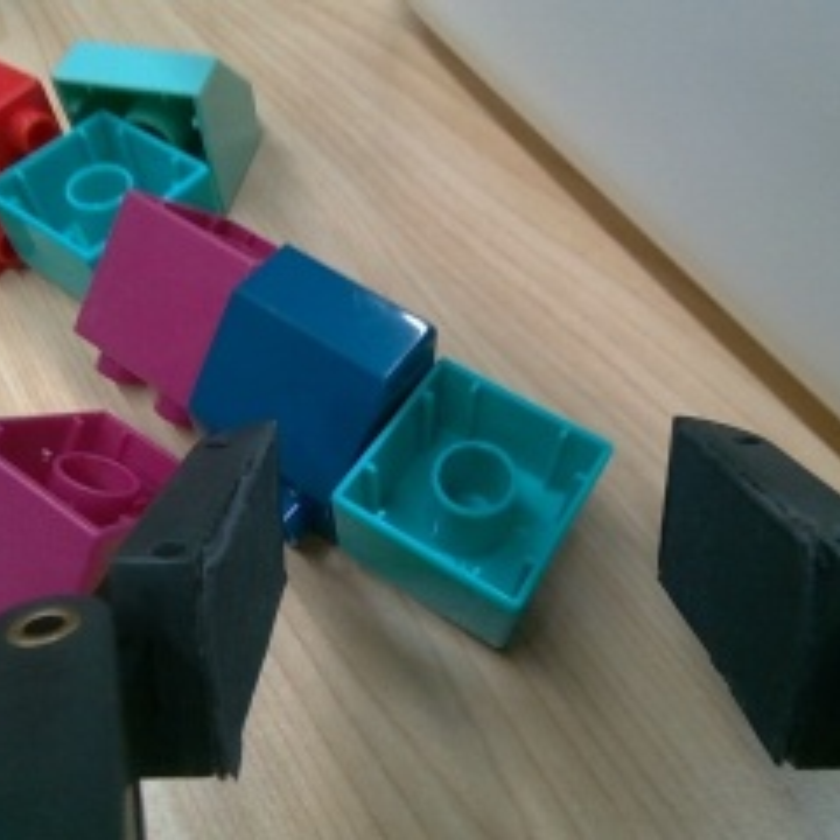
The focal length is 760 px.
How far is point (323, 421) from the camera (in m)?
0.12
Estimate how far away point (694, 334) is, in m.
0.16
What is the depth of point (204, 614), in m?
0.07
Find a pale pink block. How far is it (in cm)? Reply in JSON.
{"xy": [180, 257], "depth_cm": 13.0}
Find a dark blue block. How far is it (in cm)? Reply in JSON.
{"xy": [316, 365], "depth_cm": 11.8}
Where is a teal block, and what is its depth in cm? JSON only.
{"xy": [460, 495], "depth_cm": 12.2}
